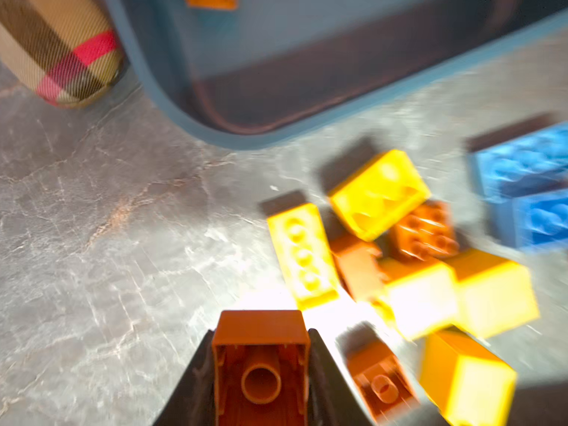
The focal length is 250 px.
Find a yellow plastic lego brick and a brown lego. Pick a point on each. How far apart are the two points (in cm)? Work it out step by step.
Yellow plastic lego brick: at (386, 189), depth ≈ 15.5 cm
Brown lego: at (423, 234), depth ≈ 15.9 cm
Difference in the image plane ≈ 3.7 cm
Depth difference = 15.9 − 15.5 = 0.4 cm
Straight-line distance = √(difference in the image plane² + depth difference²) = √(3.7² + 0.4²) = 3.7 cm
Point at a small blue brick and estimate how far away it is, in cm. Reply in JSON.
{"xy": [542, 226], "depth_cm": 15.9}
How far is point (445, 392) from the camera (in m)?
0.16
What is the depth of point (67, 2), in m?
0.14
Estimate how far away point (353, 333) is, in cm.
18.2
